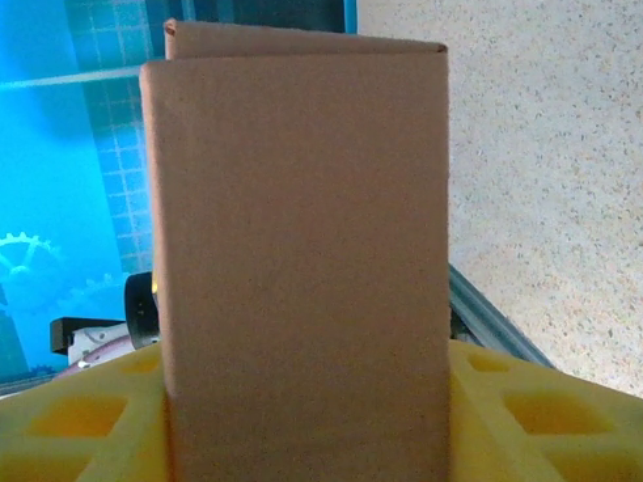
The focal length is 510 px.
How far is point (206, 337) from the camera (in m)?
0.070
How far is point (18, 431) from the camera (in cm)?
6.2
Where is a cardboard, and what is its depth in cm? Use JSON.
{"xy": [296, 149], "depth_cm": 6.9}
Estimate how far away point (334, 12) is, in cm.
82.1
